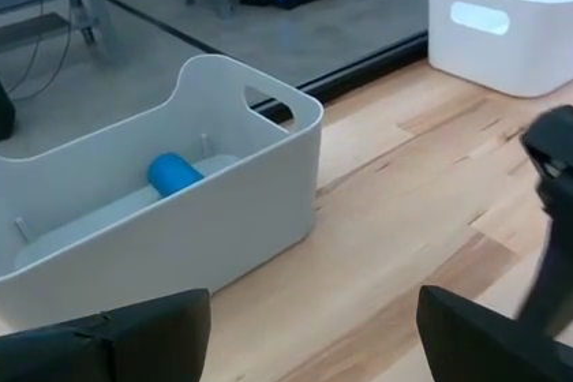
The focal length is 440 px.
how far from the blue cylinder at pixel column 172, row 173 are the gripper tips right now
That's about 22.9cm.
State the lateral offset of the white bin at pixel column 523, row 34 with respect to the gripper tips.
Roughly 19.1cm right for the white bin at pixel column 523, row 34.
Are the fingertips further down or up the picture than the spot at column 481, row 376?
In the picture, the fingertips appear further up.
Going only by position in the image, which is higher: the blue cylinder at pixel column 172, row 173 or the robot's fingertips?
In the image, the blue cylinder at pixel column 172, row 173 appears higher than the robot's fingertips.
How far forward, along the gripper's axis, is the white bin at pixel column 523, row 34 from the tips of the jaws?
About 29.0cm.
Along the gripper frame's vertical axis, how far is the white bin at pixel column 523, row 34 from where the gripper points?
In the gripper frame, the vertical correction needed to align with the white bin at pixel column 523, row 34 is 8.4cm up.
